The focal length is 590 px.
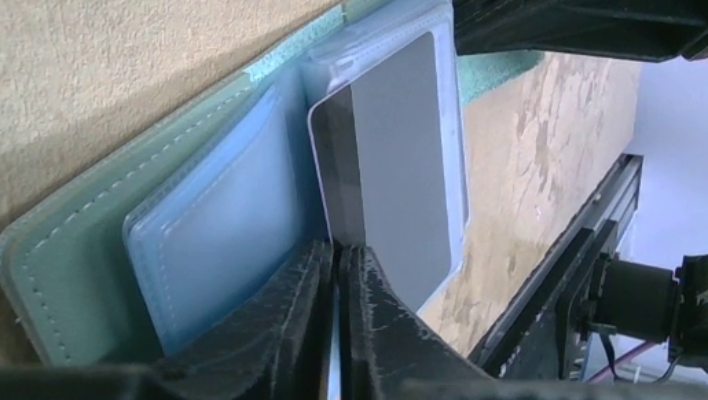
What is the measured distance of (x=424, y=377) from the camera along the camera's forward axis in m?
0.073

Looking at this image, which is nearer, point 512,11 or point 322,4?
point 322,4

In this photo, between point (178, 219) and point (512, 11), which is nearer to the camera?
point (178, 219)

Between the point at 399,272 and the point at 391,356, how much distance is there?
0.308ft

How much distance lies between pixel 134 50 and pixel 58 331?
0.049 meters

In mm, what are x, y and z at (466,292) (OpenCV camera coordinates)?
(53, 42, 279)

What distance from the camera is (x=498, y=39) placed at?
191 mm

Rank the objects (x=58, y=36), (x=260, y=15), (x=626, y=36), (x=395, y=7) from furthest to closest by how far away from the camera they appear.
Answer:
1. (x=626, y=36)
2. (x=395, y=7)
3. (x=260, y=15)
4. (x=58, y=36)

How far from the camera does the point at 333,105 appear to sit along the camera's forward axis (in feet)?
0.444

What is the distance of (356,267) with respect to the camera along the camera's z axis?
12.9 cm

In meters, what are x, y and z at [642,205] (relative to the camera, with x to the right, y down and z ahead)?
(0.375, 0.007, 0.761)

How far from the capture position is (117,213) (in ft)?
0.332

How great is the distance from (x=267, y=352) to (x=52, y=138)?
49mm

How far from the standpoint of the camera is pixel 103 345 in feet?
0.341

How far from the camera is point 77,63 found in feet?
0.315

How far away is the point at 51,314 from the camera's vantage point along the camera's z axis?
0.095 meters

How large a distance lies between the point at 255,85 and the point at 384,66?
3.8 cm

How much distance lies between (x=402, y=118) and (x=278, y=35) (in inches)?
1.64

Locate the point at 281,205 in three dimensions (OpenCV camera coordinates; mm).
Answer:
(-16, 1, 134)

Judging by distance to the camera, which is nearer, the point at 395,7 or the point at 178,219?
the point at 178,219

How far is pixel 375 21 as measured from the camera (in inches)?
6.03

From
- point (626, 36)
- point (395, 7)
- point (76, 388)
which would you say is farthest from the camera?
point (626, 36)

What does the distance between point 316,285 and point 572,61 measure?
1.072ft
